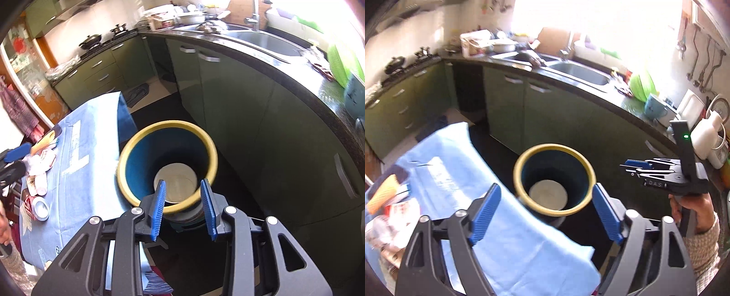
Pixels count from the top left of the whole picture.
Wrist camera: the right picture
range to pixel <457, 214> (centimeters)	6.6
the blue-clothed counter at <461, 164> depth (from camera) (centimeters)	30.0
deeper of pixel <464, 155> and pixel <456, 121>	pixel <456, 121>
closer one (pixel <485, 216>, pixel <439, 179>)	pixel <485, 216>
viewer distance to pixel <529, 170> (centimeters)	44.8
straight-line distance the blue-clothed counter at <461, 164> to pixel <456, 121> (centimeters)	144.3
